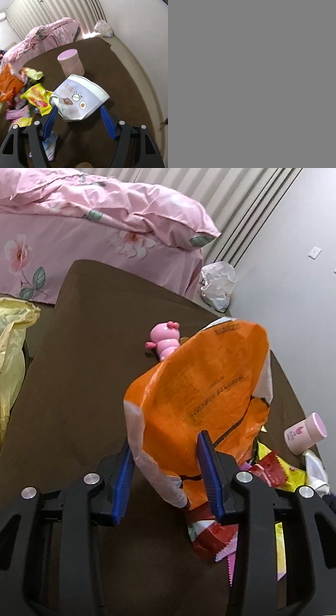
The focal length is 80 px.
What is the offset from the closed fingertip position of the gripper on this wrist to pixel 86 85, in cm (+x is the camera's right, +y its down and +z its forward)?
(1.1, -3.9, 1.1)

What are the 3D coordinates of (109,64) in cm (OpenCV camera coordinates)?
(7.1, -5.5, 21.0)

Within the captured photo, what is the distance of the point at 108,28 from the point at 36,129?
74.30 inches

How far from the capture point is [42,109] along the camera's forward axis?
147 millimetres

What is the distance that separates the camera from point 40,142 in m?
0.045

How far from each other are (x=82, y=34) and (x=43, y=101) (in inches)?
90.04

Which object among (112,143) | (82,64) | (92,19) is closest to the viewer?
(112,143)

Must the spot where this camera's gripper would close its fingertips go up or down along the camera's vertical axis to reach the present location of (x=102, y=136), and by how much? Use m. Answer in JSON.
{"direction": "down", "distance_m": 0.039}

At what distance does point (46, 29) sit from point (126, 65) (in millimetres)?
880

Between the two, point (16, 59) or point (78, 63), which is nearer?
point (78, 63)

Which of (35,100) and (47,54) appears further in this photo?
(47,54)

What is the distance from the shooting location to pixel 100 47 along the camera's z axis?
11.58 inches

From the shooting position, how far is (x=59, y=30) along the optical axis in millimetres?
569

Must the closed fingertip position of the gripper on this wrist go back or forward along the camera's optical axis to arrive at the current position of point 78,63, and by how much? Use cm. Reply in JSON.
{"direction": "forward", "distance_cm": 5.7}

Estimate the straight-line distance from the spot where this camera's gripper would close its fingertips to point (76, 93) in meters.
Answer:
0.027

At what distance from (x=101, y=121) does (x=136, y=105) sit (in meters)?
0.069

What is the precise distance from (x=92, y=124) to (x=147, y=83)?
30.61 inches

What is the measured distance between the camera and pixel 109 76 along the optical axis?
0.582ft

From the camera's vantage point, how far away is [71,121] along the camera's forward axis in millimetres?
130

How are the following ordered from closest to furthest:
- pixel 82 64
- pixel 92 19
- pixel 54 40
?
pixel 82 64 < pixel 54 40 < pixel 92 19

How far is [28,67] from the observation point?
385 mm

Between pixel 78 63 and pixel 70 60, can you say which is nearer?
pixel 70 60

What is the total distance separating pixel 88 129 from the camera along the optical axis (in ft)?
0.376

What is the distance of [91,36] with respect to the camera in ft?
5.982

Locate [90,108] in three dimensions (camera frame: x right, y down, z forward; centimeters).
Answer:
(1.0, 3.7, 12.0)

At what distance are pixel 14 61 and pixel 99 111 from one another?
90.3cm

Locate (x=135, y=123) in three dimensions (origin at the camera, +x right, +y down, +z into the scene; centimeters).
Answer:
(8.5, 6.2, 9.8)
